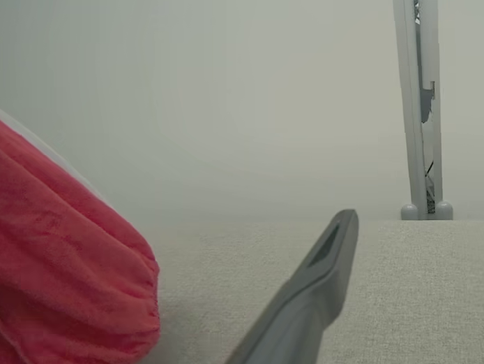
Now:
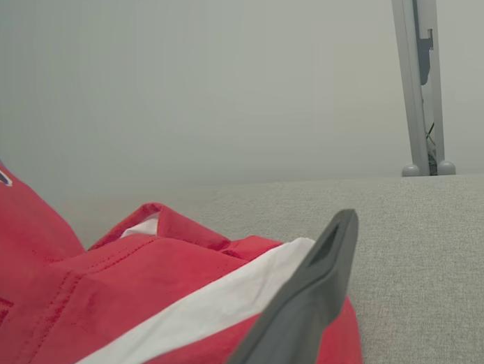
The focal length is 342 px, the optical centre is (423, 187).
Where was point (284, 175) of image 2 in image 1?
[286, 209]
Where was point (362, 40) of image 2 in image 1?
[368, 86]
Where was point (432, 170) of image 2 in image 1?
[430, 211]
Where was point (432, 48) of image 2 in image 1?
[434, 97]
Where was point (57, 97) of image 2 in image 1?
[72, 126]
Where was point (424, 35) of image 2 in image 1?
[427, 85]
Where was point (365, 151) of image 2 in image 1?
[366, 189]
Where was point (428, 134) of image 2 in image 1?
[427, 173]
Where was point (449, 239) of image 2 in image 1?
[445, 288]
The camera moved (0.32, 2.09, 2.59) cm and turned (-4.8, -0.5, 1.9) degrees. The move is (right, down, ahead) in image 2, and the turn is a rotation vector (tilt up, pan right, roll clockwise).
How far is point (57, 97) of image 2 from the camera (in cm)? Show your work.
Match in image 1: (72, 126)
Lens distortion: too large to triangulate
Depth by eye ~ 67.4 cm
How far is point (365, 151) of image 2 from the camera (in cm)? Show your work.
Match in image 1: (366, 189)
Lens distortion: small
With the camera's turn undone = (366, 189) rotated by (4.8, 0.5, -1.9) degrees = (369, 162)
Disparity in y = 162 - 151 = 11 px
Pixels from centre = 162 - 187 = -25 px
Depth = (focal length * move down - pixels from centre * move ahead) / disparity = (342 * 2.09 - (-25) * 2.59) / 11 = (714.78 - (-64.75)) / 11 = 779.53 / 11 = 70.9 cm
